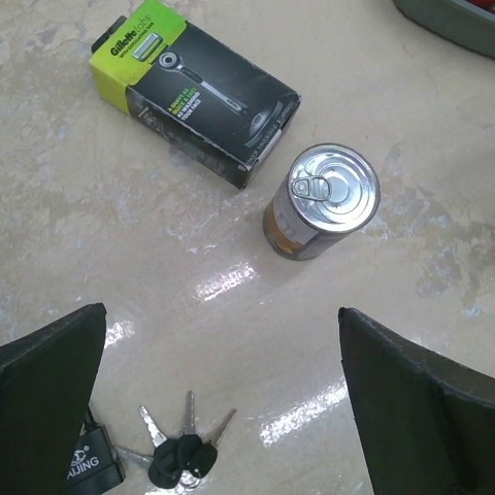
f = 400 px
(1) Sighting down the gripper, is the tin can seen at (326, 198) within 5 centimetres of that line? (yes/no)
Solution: No
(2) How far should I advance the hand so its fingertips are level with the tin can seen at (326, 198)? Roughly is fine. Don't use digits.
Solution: Sixteen centimetres
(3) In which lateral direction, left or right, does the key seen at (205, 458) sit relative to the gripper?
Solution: Left
